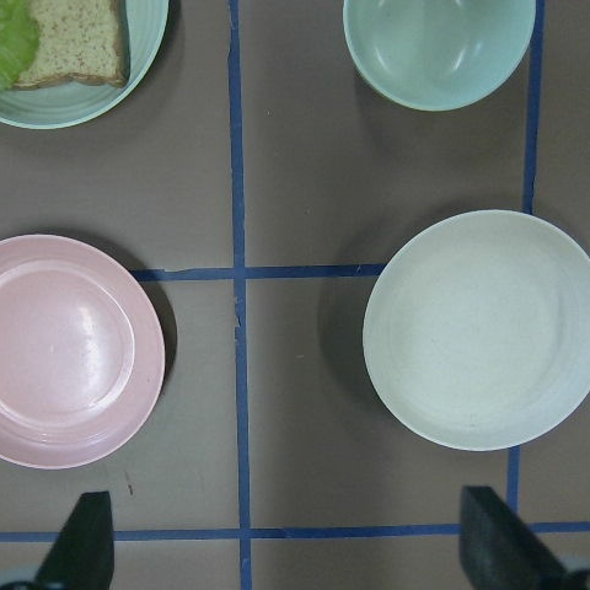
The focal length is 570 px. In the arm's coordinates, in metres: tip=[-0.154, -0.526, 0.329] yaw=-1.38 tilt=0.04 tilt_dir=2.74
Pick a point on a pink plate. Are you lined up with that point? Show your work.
Pink plate: pixel (47, 350)
Going straight down, the gripper lands at: (260, 310)
Error right in the picture ~ -0.187 m
Error up in the picture ~ -0.034 m
Picture right, in the arm's axes = (cos(yaw), sin(yaw)) = (cos(-1.38), sin(-1.38)) = (0.190, -0.982)
Picture up, in the arm's axes = (-sin(yaw), cos(yaw)) = (0.982, 0.190)
Move = error right * picture right + error up * picture up = -0.187 * (0.190, -0.982) + (-0.034) * (0.982, 0.190) = (-0.069, 0.177) m
Target = tip + move = (-0.154, -0.526) + (-0.069, 0.177) = (-0.223, -0.349) m
Distance to move = sqrt((-0.069)**2 + 0.177**2) = 0.190 m
Lined up (within 0.02 m)? 0.190 >= 0.02, so no
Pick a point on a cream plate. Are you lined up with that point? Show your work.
Cream plate: pixel (487, 327)
Going straight down, the gripper lands at: (260, 310)
Error right in the picture ~ 0.192 m
Error up in the picture ~ -0.016 m
Picture right, in the arm's axes = (cos(yaw), sin(yaw)) = (cos(-1.38), sin(-1.38)) = (0.190, -0.982)
Picture up, in the arm's axes = (-sin(yaw), cos(yaw)) = (0.982, 0.190)
Move = error right * picture right + error up * picture up = 0.192 * (0.190, -0.982) + (-0.016) * (0.982, 0.190) = (0.021, -0.192) m
Target = tip + move = (-0.154, -0.526) + (0.021, -0.192) = (-0.133, -0.718) m
Distance to move = sqrt(0.021**2 + (-0.192)**2) = 0.193 m
Lined up (within 0.02 m)? 0.193 >= 0.02, so no
